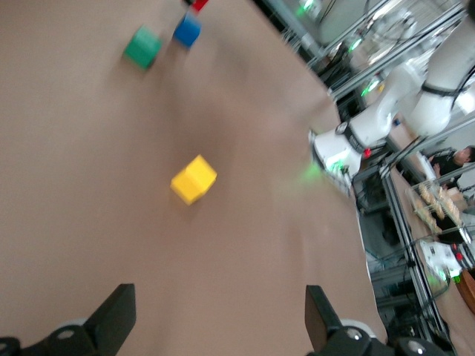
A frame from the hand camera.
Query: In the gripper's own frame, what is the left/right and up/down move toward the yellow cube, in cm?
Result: left by 7.0, up by 3.1
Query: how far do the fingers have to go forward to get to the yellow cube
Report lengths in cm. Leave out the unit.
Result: 31.9
